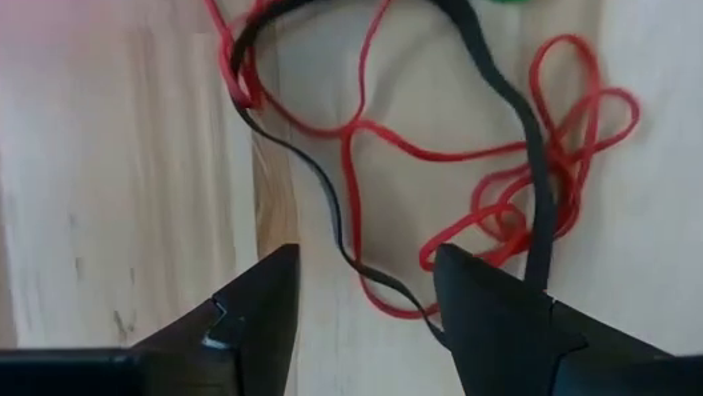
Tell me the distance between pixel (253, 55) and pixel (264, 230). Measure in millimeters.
Somewhere around 60 mm.

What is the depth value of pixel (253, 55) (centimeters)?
Depth: 14.3 cm.

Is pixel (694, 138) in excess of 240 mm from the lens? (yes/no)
no

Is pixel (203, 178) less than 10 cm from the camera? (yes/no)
no

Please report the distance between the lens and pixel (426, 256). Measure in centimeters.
Roughly 15.6 cm from the viewpoint.

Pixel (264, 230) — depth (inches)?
It's roughly 5.9 in from the lens.

